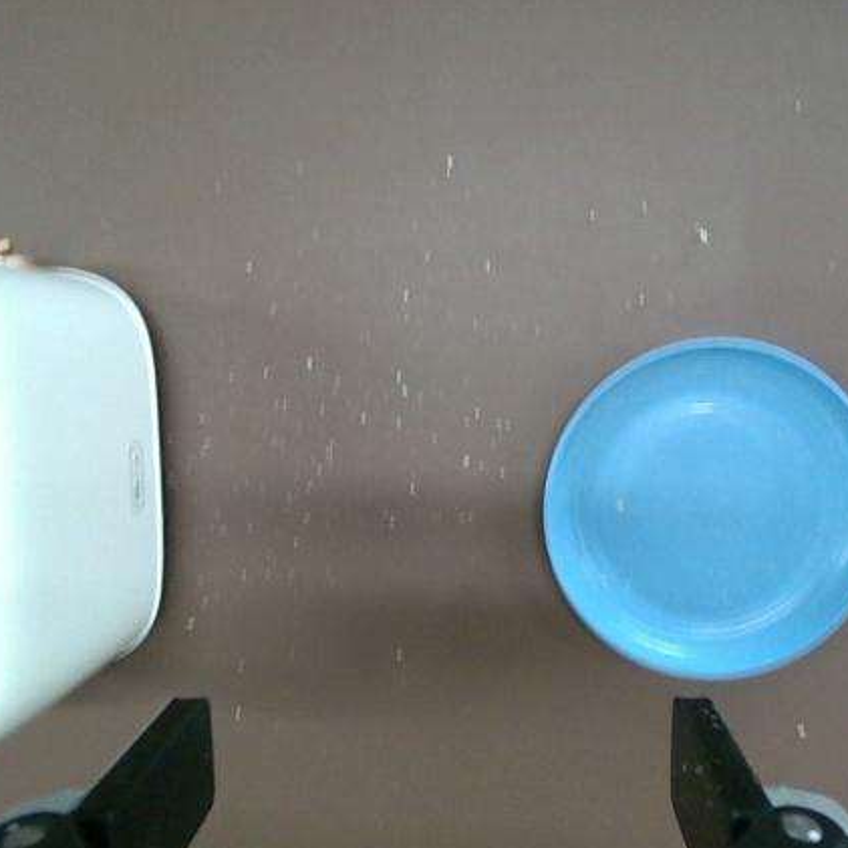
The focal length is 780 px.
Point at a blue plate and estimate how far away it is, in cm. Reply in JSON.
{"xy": [718, 502], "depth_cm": 46.6}
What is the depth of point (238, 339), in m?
0.466
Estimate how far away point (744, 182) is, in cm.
45.7
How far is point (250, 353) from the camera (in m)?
0.467
